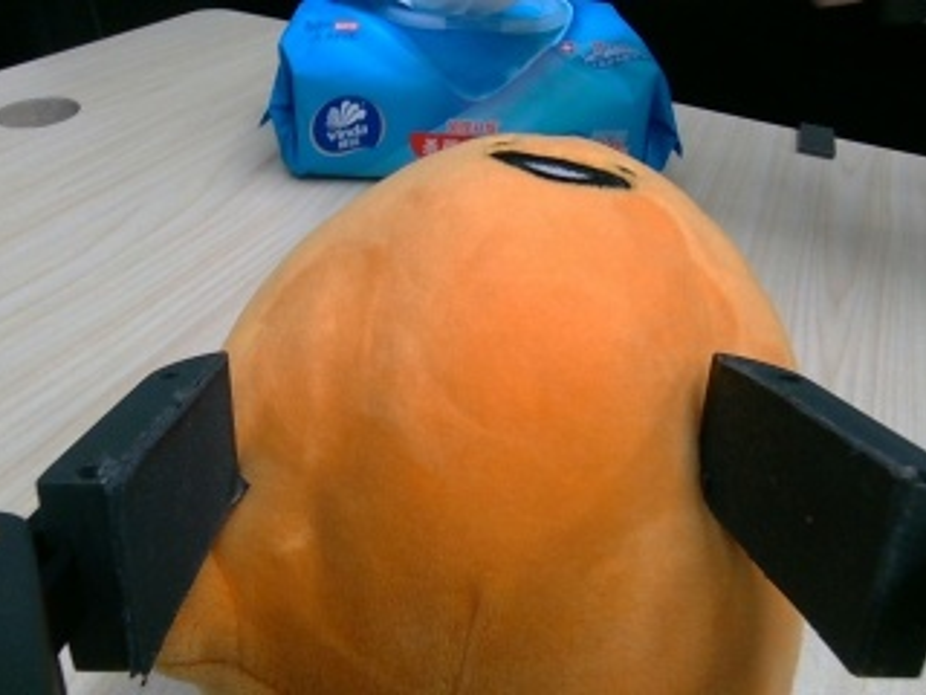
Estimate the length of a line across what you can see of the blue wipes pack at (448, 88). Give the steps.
Actual size ≈ 19.5 cm
Endpoints: (273, 88), (667, 88)
Size in the image = 667 − 273 = 394 px
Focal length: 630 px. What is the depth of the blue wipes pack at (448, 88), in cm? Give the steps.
Distance = focal length × actual size / size in the image = 630 × 19.5 / 394 = 31.2 cm
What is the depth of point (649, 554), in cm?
8.8
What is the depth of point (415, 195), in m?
0.105
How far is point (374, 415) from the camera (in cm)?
8.9
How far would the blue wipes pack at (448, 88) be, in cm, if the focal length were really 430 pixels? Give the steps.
Distance = focal length × actual size / size in the image = 430 × 19.5 / 394 = 21.3 cm
